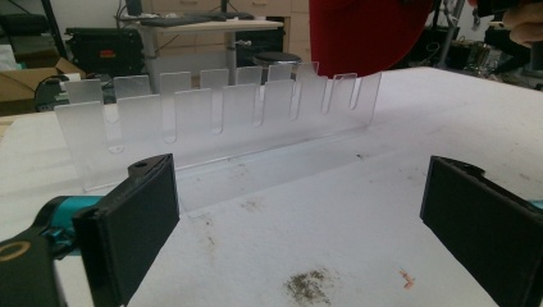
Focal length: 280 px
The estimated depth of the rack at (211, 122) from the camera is 9.1 inches.
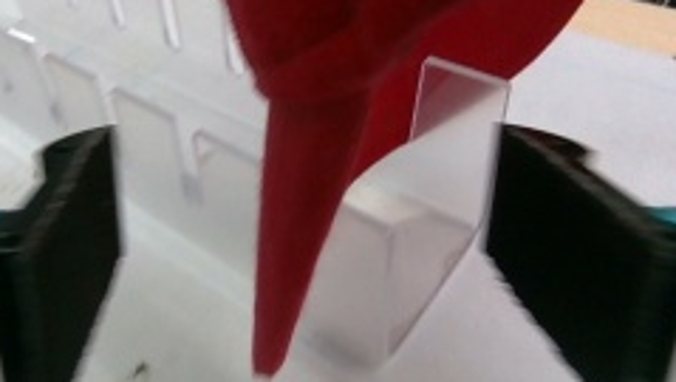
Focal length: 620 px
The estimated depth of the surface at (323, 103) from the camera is 3.2 inches.
